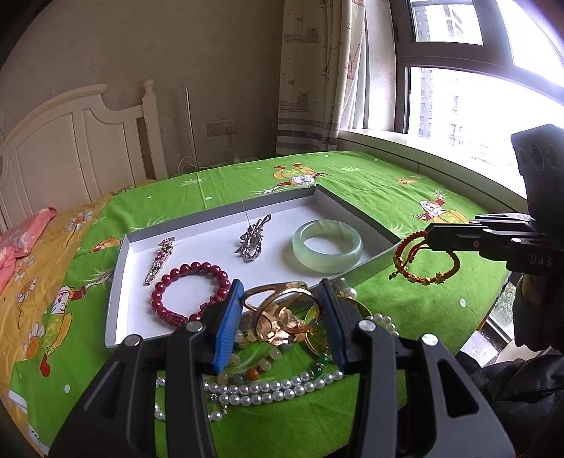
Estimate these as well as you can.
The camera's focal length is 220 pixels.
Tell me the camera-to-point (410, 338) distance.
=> 14 centimeters
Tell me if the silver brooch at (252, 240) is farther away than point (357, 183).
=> Nope
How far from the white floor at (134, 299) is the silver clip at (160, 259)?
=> 6 centimeters
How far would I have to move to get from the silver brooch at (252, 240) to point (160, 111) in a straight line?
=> 111 centimeters
